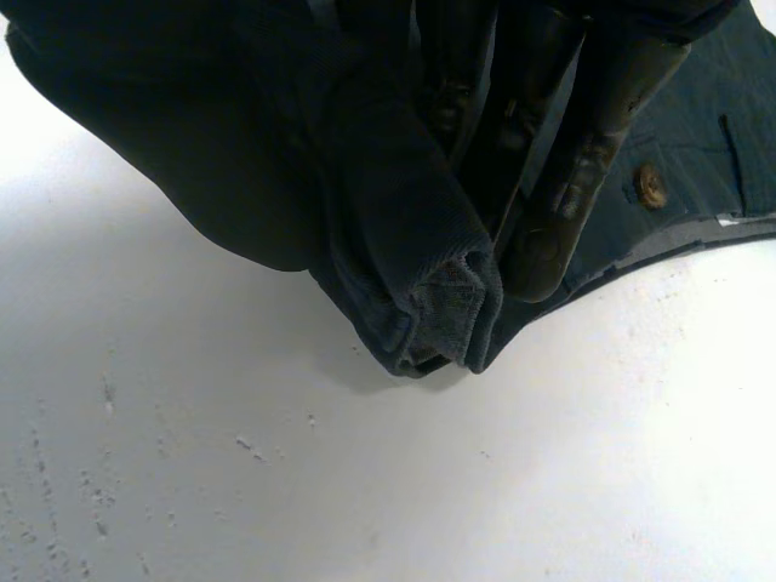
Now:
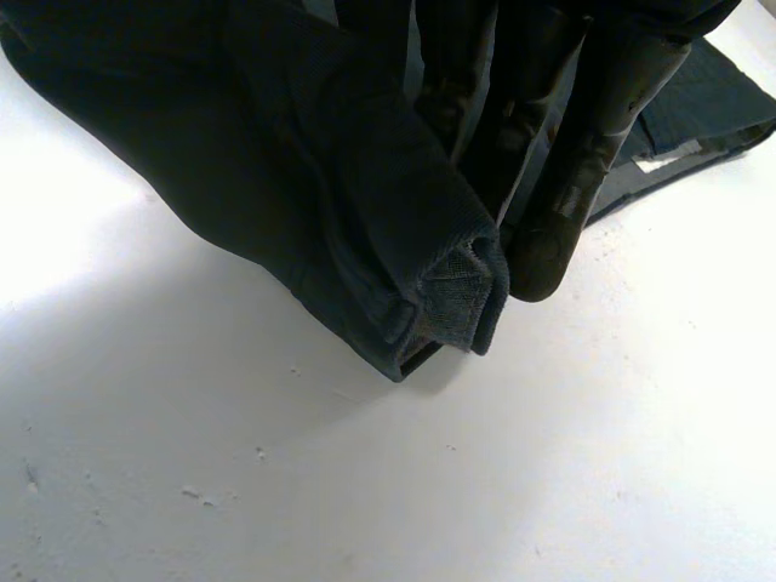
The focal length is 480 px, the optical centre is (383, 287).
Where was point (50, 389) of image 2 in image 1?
[135, 319]
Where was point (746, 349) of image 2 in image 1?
out of view
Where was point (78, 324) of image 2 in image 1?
[168, 262]
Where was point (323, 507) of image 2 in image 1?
[359, 483]
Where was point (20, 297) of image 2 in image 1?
[121, 226]
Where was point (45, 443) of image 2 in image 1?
[124, 367]
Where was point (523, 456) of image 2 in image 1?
[550, 477]
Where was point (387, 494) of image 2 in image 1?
[419, 484]
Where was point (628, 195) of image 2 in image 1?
[700, 243]
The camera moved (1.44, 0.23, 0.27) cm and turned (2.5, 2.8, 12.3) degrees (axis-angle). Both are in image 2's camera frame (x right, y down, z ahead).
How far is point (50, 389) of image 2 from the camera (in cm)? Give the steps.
Match in image 1: (135, 319)
Lens distortion: small
Corrected for the turn = (135, 319) rotated by (-2.5, -2.8, -12.3) degrees = (118, 398)
Parallax in x = 118 - 50 = 68 px
Pixels from centre = 118 - 383 = -265 px
Depth = (focal length * move right - pixels from centre * move ahead) / parallax = (480 * 1.44 - (-265) * 0.27) / 68 = (691.2 - (-71.55)) / 68 = 762.75 / 68 = 11.2 cm
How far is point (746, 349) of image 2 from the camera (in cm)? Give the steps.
Match in image 1: out of view, so can't triangulate
Estimated depth ~ 21.3 cm
